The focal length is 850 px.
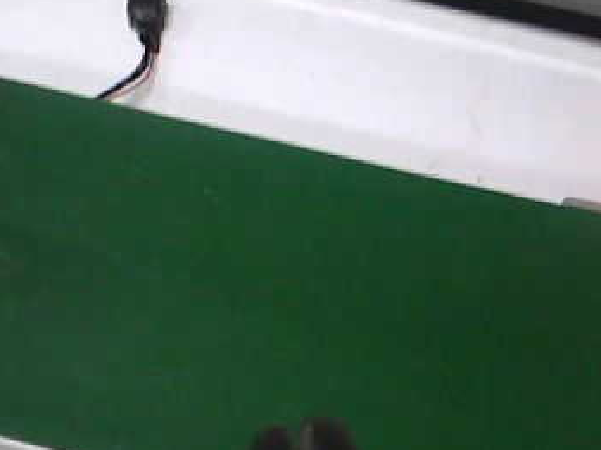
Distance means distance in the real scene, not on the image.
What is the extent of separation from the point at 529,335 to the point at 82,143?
19.5cm

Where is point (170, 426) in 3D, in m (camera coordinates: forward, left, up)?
(0.292, 0.045, -0.070)

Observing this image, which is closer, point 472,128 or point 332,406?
point 332,406

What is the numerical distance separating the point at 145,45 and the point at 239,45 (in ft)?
0.17

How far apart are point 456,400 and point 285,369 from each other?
0.06 metres

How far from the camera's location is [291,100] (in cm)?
46.0

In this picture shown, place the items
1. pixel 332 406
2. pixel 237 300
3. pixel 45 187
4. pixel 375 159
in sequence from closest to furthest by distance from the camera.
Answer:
pixel 332 406 < pixel 237 300 < pixel 45 187 < pixel 375 159

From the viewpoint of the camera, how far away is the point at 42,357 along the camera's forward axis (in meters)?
0.30

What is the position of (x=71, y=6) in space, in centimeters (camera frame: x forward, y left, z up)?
(48.8, 12.9, 12.4)

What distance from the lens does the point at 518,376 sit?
1.013 feet

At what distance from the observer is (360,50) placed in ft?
1.58

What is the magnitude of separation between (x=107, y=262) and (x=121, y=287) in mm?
12

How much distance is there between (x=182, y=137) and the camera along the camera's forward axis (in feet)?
1.18

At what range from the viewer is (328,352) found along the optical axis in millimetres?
310

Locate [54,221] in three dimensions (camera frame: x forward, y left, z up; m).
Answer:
(0.334, 0.097, 0.001)

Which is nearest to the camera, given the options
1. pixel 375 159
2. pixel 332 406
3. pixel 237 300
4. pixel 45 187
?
pixel 332 406

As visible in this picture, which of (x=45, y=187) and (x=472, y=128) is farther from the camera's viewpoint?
(x=472, y=128)

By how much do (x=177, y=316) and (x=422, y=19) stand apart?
266mm

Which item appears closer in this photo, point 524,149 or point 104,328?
point 104,328

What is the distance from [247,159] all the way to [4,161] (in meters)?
0.10

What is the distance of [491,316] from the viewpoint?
321mm

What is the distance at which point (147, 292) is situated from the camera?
320 mm

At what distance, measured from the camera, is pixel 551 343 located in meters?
0.32
